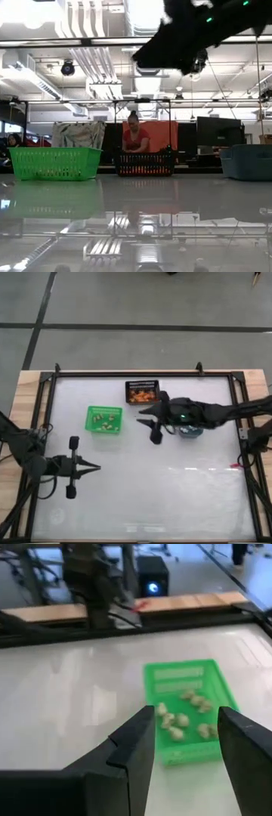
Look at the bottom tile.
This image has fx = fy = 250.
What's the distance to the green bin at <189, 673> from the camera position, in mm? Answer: 389 mm.
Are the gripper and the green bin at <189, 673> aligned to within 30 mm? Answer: Nope.
